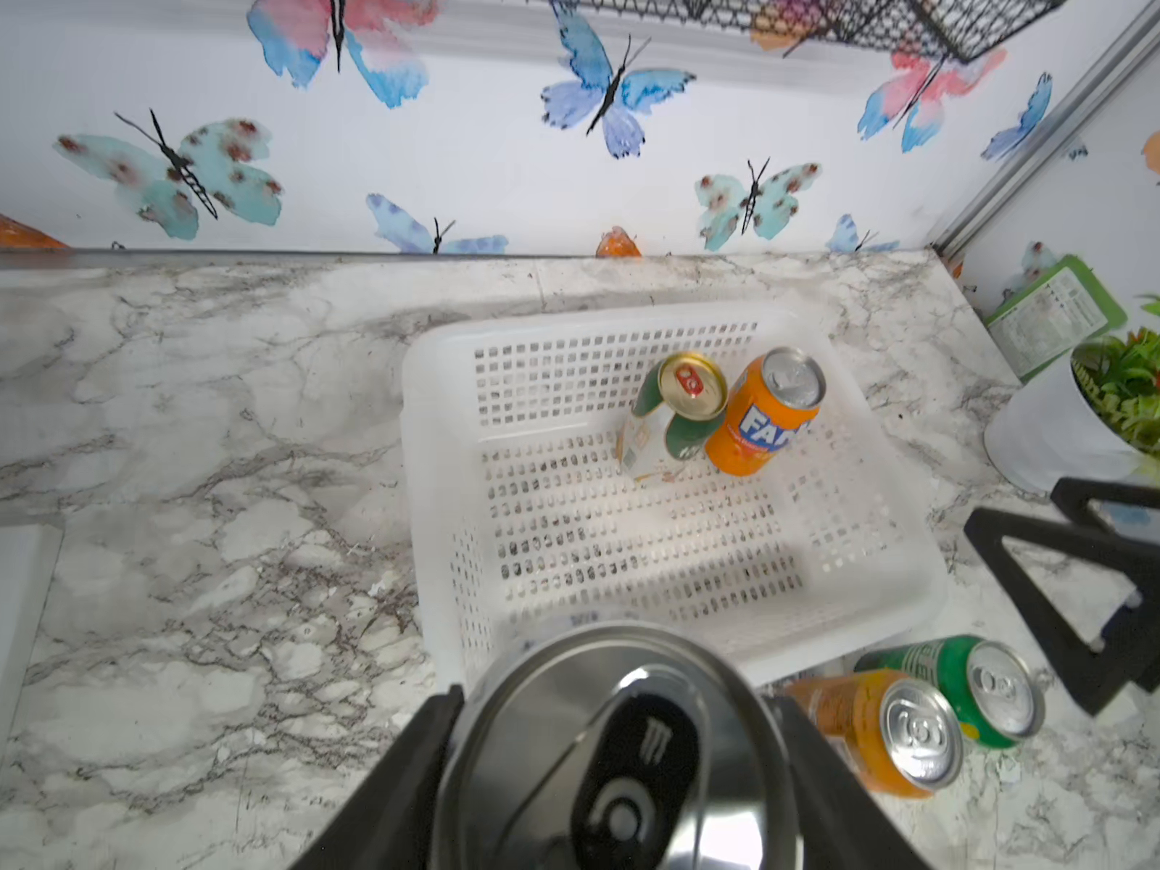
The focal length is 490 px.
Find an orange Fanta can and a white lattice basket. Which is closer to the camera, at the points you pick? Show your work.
Orange Fanta can: pixel (780, 388), depth ≈ 36.6 cm
White lattice basket: pixel (789, 563), depth ≈ 43.4 cm
Comparison: 36.6 < 43.4
Closer: orange Fanta can
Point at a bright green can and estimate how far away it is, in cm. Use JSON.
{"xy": [978, 672], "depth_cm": 31.3}
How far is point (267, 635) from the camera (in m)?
0.331
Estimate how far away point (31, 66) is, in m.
0.334
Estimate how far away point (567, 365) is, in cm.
39.7
